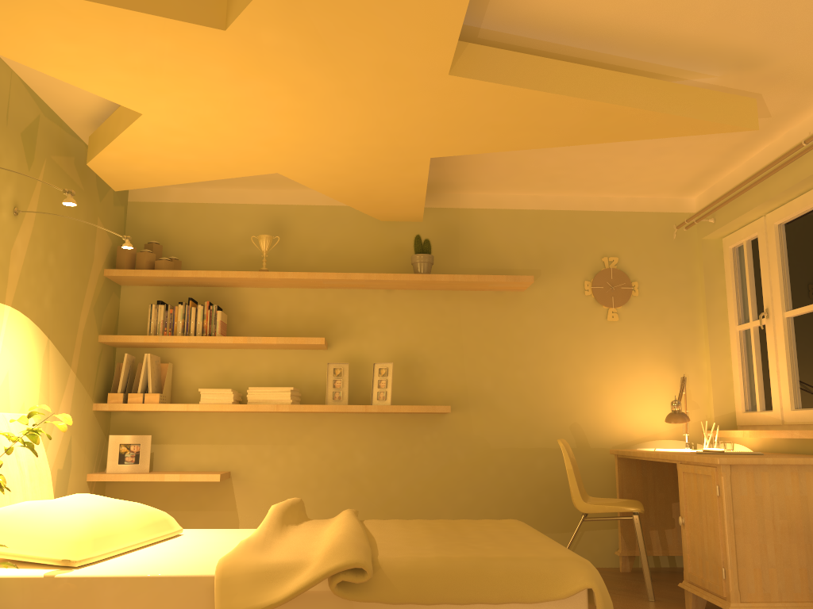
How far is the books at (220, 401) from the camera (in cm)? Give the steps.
Opposite edges: (199, 401), (241, 401)
Physical span: about 25.1 cm
Apparent span = 241 - 199 = 42 px
Focal length: about 700 px
Depth = focal length * physical span / apparent span = 700 * 25.1 / 42 = 418.3 cm
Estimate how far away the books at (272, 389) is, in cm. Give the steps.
Opposite edges: (247, 389), (297, 389)
Physical span: about 30.0 cm
Apparent span = 297 - 247 = 50 px
Depth = focal length * physical span / apparent span = 700 * 30.0 / 50 = 420.0 cm
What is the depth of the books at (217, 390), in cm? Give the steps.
Opposite edges: (198, 391), (237, 391)
Physical span: about 23.2 cm
Apparent span = 237 - 198 = 39 px
Depth = focal length * physical span / apparent span = 700 * 23.2 / 39 = 416.4 cm
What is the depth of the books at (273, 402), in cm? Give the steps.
Opposite edges: (247, 402), (300, 402)
Physical span: about 32.3 cm
Apparent span = 300 - 247 = 53 px
Depth = focal length * physical span / apparent span = 700 * 32.3 / 53 = 426.6 cm
